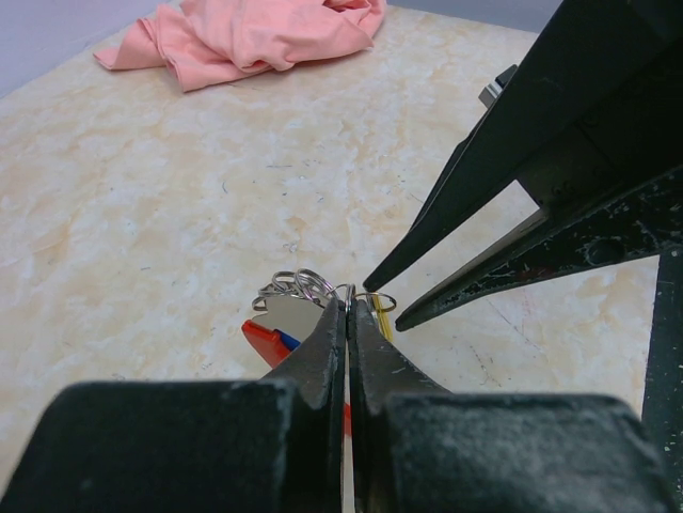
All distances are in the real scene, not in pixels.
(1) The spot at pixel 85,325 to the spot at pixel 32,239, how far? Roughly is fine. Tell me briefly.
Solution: Straight line: 11 cm.
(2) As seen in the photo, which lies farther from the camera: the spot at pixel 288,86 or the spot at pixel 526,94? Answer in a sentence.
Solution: That would be the spot at pixel 288,86.
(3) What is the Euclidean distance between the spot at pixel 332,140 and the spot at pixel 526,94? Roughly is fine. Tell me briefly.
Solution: Straight line: 33 cm.
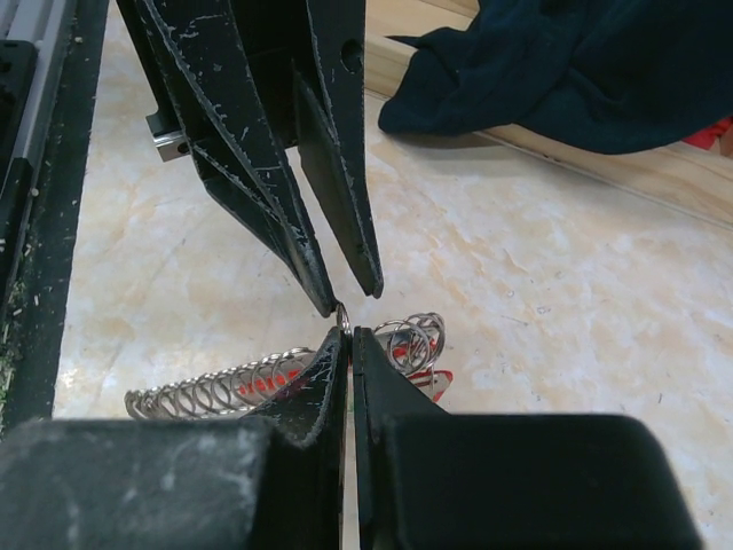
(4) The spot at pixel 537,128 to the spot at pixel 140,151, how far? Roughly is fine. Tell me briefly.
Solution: Straight line: 33 cm.
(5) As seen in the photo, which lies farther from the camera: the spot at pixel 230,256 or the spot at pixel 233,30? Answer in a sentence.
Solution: That would be the spot at pixel 230,256.
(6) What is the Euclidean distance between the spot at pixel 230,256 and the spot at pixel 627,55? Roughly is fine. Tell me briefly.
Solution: Straight line: 33 cm.
